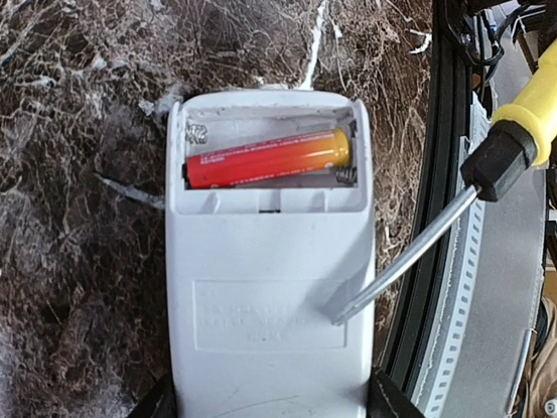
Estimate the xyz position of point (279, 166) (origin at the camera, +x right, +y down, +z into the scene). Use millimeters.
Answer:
(0, -11, 88)

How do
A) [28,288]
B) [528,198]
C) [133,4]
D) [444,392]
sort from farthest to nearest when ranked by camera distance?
[528,198]
[444,392]
[133,4]
[28,288]

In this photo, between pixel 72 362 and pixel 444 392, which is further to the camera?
pixel 444 392

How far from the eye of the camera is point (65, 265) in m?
0.097

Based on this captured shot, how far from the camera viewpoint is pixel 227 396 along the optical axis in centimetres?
7.9

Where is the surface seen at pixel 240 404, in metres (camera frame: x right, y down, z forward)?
(-0.009, 0.051, 0.079)

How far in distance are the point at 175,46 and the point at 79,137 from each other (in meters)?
0.053

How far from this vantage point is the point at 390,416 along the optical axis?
0.225ft

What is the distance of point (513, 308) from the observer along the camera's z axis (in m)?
0.382

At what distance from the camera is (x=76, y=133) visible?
10.0 cm

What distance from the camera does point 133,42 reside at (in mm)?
111

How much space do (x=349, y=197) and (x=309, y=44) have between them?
0.379 feet

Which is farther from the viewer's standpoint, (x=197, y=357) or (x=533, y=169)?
(x=533, y=169)

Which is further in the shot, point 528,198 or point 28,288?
point 528,198

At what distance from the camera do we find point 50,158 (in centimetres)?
9.5

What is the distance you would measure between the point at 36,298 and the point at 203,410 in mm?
64

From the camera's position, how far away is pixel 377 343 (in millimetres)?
192

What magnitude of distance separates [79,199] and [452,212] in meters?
0.110

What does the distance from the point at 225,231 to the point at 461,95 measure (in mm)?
299

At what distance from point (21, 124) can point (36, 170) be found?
0.017 metres

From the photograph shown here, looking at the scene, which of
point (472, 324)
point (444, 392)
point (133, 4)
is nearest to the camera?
point (133, 4)

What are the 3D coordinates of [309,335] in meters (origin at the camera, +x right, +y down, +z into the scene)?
(0.008, 0.031, 0.081)

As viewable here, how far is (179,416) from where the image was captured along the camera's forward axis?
8.0 centimetres
